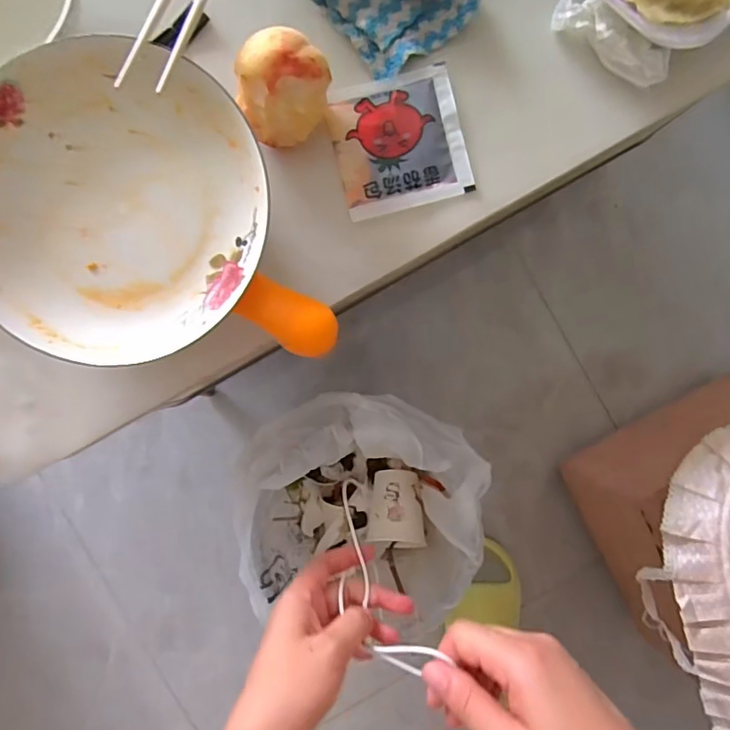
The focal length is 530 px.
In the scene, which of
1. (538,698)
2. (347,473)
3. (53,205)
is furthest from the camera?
(347,473)

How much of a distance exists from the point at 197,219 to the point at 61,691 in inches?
34.92

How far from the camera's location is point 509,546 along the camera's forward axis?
0.858 meters

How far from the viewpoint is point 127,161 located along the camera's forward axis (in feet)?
1.026

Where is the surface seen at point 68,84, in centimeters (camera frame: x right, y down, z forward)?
(-16.7, -15.8, 30.1)

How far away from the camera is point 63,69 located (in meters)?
0.297

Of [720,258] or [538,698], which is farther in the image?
[720,258]

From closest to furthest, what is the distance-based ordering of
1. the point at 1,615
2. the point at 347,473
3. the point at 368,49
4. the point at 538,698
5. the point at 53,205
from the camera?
the point at 538,698, the point at 53,205, the point at 368,49, the point at 347,473, the point at 1,615

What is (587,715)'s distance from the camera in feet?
0.860

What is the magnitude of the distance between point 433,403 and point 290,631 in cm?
56.0

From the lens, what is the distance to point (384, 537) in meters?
0.620

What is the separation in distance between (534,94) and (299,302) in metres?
0.226

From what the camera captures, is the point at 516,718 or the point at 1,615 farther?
the point at 1,615

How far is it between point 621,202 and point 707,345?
10.75 inches

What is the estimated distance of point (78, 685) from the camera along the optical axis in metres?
0.840

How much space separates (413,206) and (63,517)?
745 mm

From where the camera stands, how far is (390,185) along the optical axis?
0.367m

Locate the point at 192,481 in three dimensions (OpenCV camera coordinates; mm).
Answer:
(-260, 175, 804)

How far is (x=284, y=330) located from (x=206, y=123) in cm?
12.6

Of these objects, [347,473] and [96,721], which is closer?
[347,473]

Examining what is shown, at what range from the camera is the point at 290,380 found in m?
0.828

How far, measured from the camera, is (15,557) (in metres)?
0.828

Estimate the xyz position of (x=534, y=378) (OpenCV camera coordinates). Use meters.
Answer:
(0.266, 0.022, 0.837)
